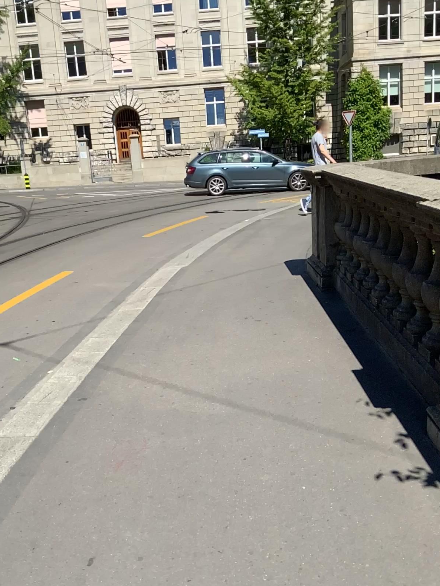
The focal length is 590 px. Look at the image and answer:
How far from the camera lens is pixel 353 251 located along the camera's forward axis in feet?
14.9

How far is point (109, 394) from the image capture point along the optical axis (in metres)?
3.43

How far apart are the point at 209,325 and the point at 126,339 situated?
65cm

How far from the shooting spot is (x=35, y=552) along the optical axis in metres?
2.10

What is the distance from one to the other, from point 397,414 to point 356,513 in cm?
91

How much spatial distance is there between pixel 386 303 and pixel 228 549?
2217 millimetres

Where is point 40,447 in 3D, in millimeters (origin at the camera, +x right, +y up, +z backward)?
(-872, -752, -2834)

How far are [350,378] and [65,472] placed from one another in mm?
1680

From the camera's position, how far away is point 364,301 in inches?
168

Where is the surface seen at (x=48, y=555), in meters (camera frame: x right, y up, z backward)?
(-0.61, -0.94, -2.08)

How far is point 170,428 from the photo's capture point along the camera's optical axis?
296cm

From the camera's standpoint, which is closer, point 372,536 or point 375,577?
point 375,577

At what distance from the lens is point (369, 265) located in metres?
4.17

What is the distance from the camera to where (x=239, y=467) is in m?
2.55

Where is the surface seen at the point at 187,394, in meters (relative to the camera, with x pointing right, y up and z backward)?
(-0.19, -0.58, -3.35)

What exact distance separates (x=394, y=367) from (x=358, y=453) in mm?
920

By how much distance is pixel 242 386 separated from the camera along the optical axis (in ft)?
11.1

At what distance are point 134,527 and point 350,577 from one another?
81cm

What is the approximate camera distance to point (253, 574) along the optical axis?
1.91 m
